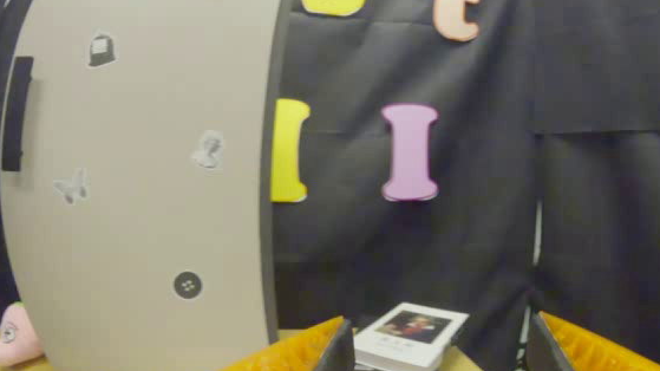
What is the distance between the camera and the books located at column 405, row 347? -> 61 cm
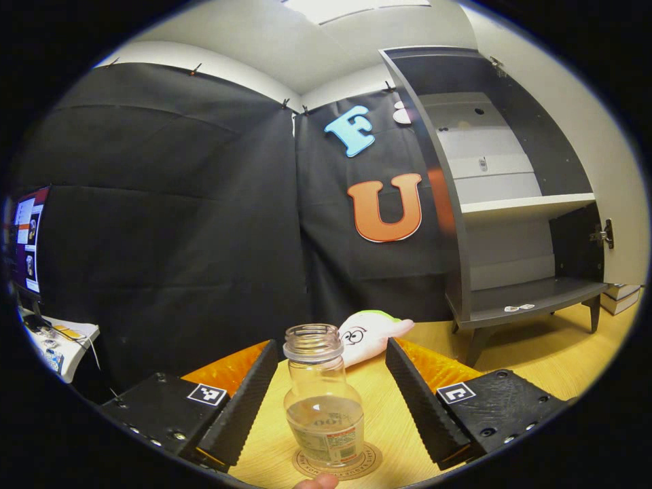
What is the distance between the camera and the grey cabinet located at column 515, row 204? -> 24 cm
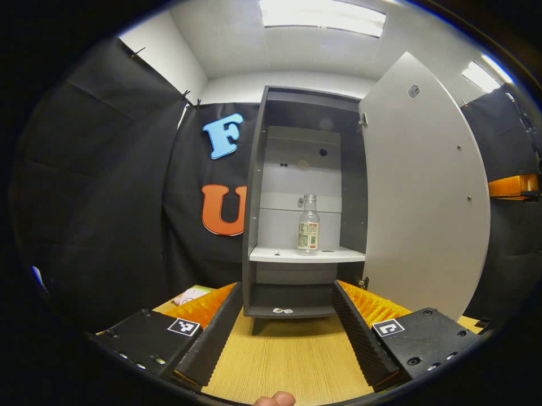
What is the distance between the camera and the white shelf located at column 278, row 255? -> 47 cm
